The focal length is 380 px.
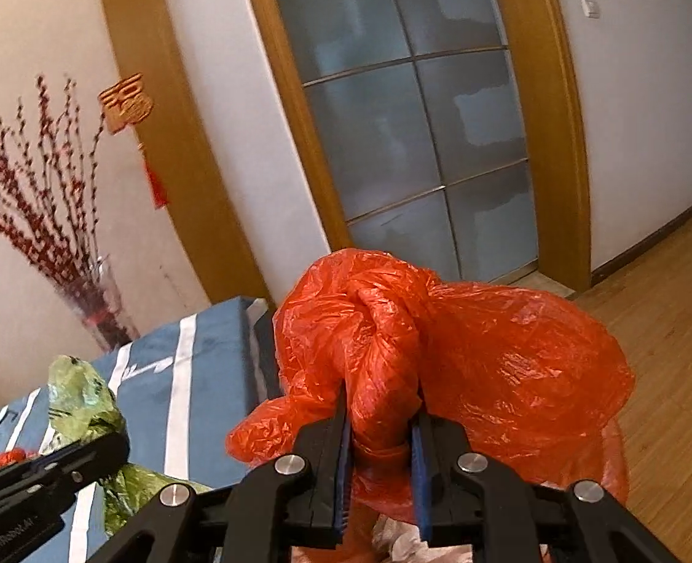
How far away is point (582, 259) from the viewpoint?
1385 mm

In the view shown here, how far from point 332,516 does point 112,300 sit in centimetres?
72.1

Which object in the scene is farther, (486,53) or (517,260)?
(517,260)

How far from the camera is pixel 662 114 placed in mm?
1269

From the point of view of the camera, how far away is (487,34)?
47.89 inches

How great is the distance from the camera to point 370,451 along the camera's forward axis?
0.09 m

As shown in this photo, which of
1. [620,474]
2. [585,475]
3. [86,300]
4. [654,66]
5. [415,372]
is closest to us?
[415,372]

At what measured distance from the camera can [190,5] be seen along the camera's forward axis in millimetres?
704

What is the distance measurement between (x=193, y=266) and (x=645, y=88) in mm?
1991

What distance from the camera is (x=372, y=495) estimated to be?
0.10 metres

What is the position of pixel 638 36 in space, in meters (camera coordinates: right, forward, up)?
(1.302, 1.072, 1.165)

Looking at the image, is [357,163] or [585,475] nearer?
[585,475]

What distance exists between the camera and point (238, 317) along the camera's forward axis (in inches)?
21.35

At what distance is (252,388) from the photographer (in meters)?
0.40

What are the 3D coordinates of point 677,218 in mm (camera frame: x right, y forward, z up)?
(1919, 1568, 402)

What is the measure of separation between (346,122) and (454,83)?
0.46 m

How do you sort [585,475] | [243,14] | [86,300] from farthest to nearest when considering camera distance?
[243,14] → [86,300] → [585,475]

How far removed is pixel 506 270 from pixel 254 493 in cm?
178.0

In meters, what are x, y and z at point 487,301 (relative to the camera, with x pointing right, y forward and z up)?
(0.048, 0.123, -0.006)

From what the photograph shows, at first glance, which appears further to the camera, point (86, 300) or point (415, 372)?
point (86, 300)

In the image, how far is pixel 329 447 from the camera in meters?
0.08

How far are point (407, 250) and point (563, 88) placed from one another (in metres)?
0.88

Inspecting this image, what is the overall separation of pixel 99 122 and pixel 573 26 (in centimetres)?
157.3
